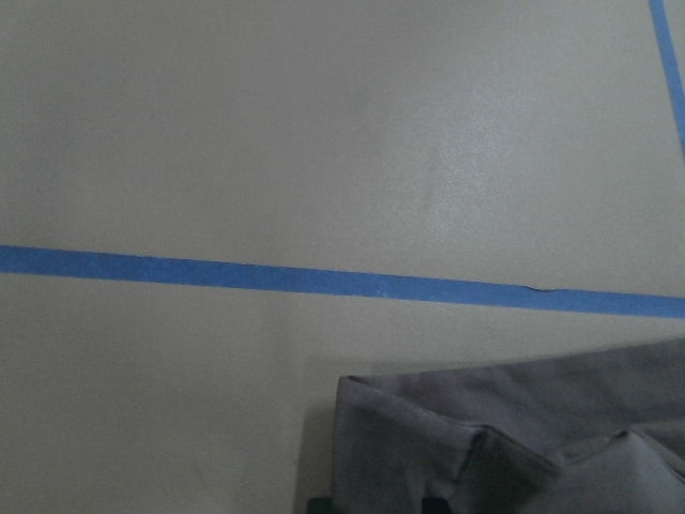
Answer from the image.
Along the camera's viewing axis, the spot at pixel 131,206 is 8 inches out.
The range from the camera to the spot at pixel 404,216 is 8 inches.
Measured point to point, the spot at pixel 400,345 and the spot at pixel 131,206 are 5 inches apart.
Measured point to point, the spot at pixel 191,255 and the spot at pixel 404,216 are 4 inches apart.
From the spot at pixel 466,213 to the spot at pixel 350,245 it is 2 inches.
